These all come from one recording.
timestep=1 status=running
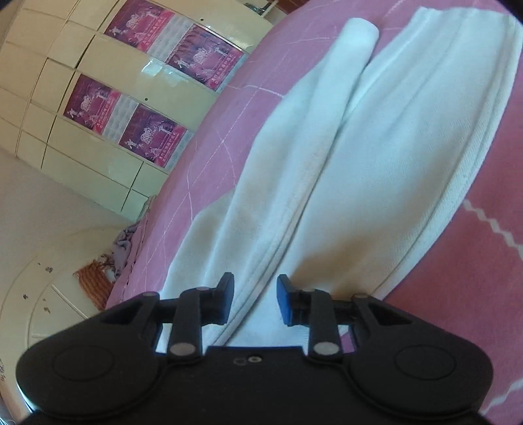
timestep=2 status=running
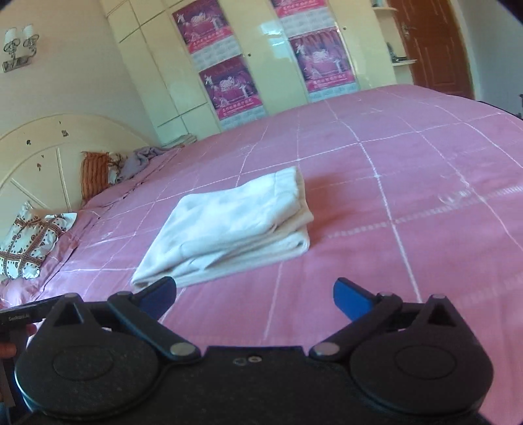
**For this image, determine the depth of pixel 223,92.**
1.72 metres

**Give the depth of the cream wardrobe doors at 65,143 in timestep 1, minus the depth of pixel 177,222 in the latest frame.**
1.04 metres

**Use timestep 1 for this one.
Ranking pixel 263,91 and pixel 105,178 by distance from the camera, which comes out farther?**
pixel 105,178

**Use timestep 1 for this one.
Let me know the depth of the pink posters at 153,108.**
1.62 metres

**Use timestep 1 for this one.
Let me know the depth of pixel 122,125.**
1.62 metres

